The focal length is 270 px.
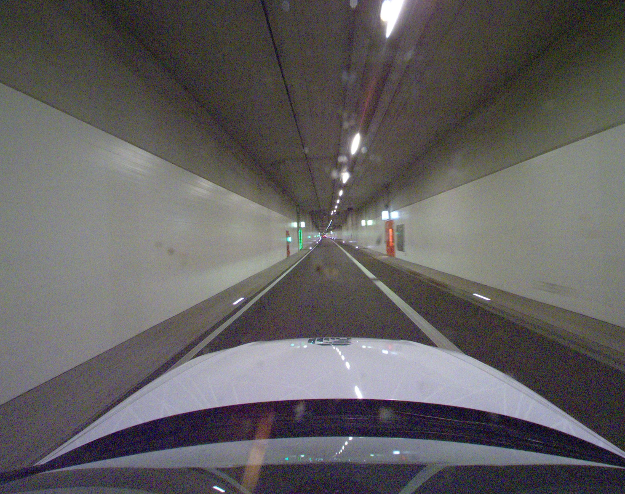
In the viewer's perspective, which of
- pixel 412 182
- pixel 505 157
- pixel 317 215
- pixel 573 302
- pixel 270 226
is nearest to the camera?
pixel 573 302

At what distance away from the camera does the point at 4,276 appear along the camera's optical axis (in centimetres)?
273

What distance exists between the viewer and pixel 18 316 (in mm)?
2835

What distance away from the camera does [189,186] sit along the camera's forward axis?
6120 mm

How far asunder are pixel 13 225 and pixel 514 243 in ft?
27.5

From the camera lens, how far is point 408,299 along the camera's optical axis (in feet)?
20.5

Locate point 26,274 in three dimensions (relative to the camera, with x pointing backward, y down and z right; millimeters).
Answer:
(-2908, 271, -2919)

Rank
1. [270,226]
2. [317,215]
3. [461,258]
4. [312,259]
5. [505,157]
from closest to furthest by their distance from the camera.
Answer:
[505,157]
[461,258]
[270,226]
[312,259]
[317,215]

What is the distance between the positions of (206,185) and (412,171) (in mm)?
10131

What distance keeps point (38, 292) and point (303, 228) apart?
3183 cm

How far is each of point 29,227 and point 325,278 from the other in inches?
307

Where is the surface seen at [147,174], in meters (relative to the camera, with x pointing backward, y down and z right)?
(-4.73, -1.24, -2.84)

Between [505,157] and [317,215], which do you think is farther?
[317,215]

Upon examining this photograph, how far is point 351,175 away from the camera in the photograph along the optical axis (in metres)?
14.8

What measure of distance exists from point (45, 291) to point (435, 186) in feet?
36.4

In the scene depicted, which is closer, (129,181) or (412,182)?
(129,181)

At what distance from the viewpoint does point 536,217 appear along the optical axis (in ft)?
17.7

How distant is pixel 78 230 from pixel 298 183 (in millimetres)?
14426

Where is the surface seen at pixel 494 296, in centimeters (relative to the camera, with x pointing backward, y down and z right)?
(-610, 114, 426)

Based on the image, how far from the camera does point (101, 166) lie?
3.83m

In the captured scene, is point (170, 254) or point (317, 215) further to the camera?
point (317, 215)

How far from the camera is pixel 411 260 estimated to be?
46.1 ft

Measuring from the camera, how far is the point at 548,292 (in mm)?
5182
